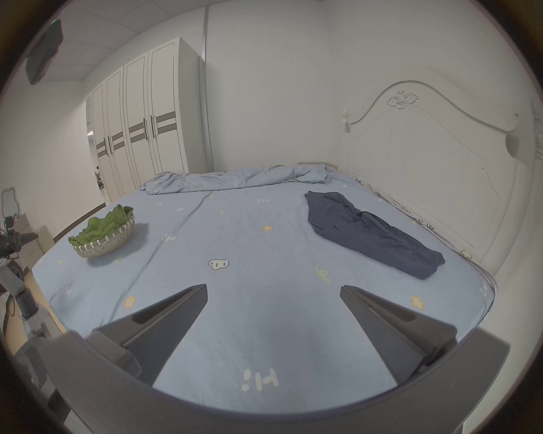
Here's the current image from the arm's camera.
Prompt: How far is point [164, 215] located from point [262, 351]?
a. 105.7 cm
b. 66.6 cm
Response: b

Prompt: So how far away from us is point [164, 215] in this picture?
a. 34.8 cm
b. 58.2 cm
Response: b

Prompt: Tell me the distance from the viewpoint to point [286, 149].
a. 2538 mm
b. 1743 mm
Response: b

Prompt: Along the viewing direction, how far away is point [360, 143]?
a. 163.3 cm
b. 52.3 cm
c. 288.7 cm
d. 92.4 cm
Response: d

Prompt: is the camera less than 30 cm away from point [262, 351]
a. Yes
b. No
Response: a

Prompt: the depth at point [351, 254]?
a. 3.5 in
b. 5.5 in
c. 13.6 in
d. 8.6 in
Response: c

